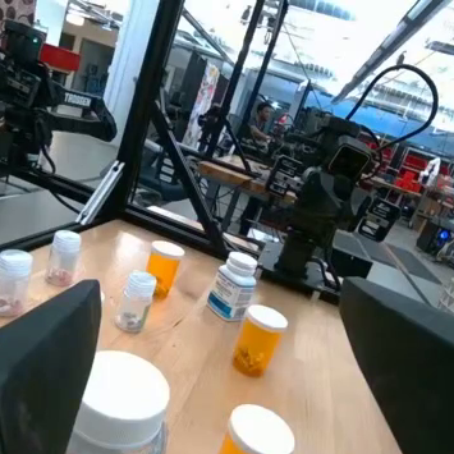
Along the gripper's axis, how far is the white cap at pixel [261, 434] ahead of the jaws? Measure in cm. Number only.
11.4
In the wrist image, what vertical offset does the white cap at pixel [261, 434] have from the end effector's pointing axis? Measure in cm.
16.7 down
find the forward offset of the white bottle at pixel [230, 296] from the fingertips along the gripper's axis
Measure in cm. Number only.
39.1
How far to the left or right of where the gripper is pointing is the white cap at pixel [261, 434]? Measure in cm.
3.4 to the right
